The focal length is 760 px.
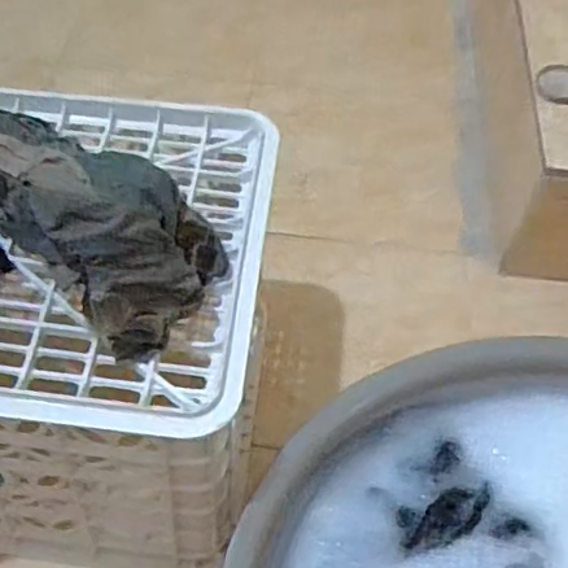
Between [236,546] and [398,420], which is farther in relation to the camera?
[398,420]

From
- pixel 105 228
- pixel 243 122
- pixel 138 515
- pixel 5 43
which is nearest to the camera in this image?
pixel 105 228

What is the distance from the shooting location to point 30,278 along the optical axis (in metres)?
0.566

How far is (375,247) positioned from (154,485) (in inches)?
19.87

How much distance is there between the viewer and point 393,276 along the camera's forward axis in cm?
95.9

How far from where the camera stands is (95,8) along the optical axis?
4.669 feet

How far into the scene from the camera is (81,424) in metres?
0.507

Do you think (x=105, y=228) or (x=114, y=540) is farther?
(x=114, y=540)

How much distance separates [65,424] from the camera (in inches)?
20.01

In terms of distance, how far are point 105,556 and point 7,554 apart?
10.0 centimetres

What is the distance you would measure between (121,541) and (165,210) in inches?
12.48

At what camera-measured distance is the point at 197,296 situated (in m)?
0.539

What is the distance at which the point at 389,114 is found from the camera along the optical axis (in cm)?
122.6

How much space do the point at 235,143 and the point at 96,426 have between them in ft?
1.004

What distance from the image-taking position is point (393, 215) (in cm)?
103.6

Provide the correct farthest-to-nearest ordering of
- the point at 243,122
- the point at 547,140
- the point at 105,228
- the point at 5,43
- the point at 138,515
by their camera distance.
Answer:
the point at 5,43, the point at 547,140, the point at 243,122, the point at 138,515, the point at 105,228

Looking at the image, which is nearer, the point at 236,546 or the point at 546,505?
the point at 236,546

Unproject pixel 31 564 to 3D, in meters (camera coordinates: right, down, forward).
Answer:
(-0.238, 0.265, 0.684)

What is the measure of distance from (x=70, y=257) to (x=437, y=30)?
120.3 centimetres

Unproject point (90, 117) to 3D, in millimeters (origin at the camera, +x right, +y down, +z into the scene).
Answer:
(-181, -154, 715)

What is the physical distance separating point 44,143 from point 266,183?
18.0 centimetres

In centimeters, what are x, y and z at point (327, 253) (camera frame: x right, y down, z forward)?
(5.3, -3.7, 97.4)

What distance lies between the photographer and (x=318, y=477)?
61.8 centimetres
